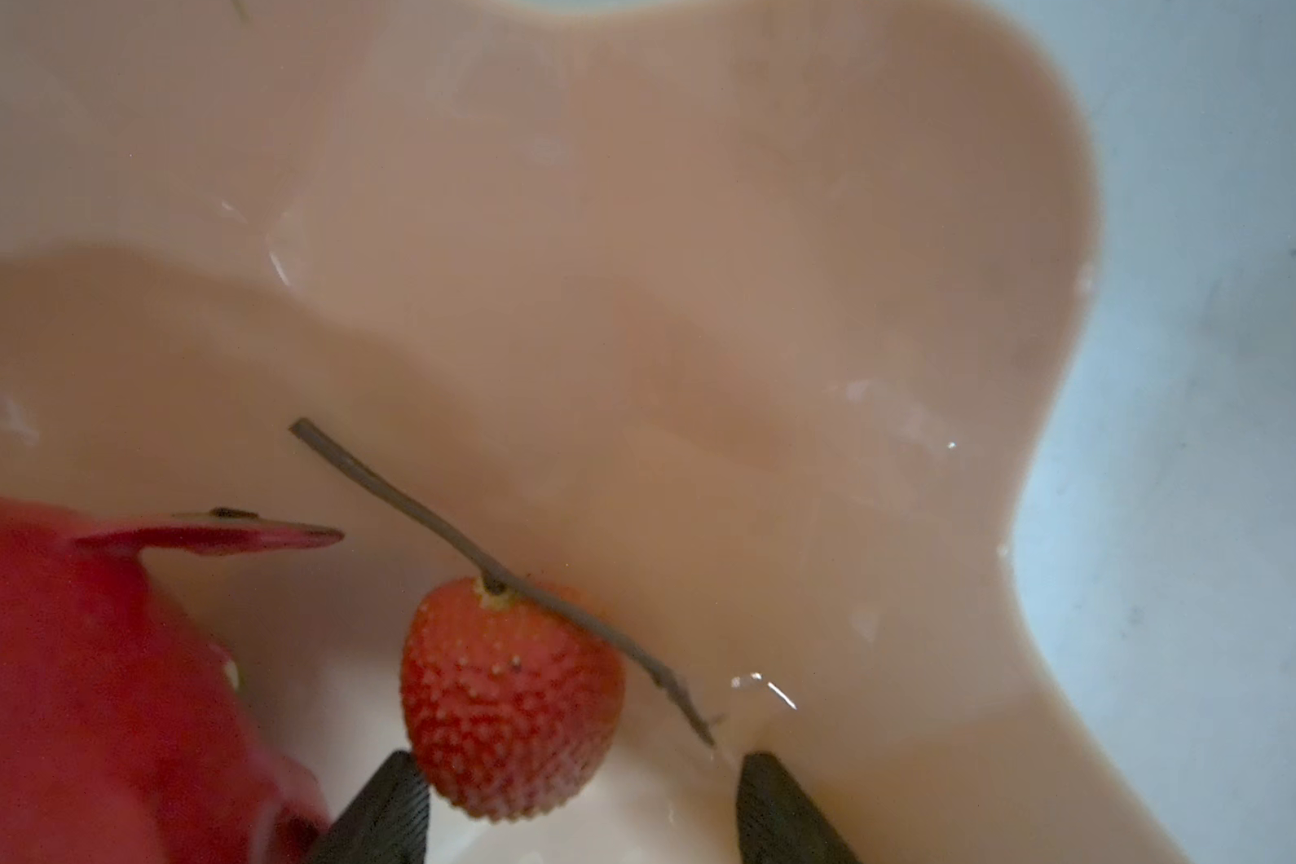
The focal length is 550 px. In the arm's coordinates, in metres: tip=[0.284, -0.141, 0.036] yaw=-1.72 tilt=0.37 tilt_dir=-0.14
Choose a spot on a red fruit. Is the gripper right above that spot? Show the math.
Red fruit: pixel (513, 682)
Spot straight below the gripper: (585, 780)
Offset right in the picture ~ -0.012 m
Offset up in the picture ~ 0.018 m
Picture right, in the arm's axes = (cos(yaw), sin(yaw)) = (cos(-1.72), sin(-1.72)) = (-0.149, -0.989)
Picture up, in the arm's axes = (-sin(yaw), cos(yaw)) = (0.989, -0.149)
Move = offset right * picture right + offset up * picture up = -0.012 * (-0.149, -0.989) + 0.018 * (0.989, -0.149) = (0.020, 0.009) m
New position = tip + move = (0.284, -0.141) + (0.020, 0.009) = (0.304, -0.132) m
Length of the move = sqrt(0.020**2 + 0.009**2) = 0.022 m
Lined up (within 0.02 m)? 0.022 >= 0.02, so no
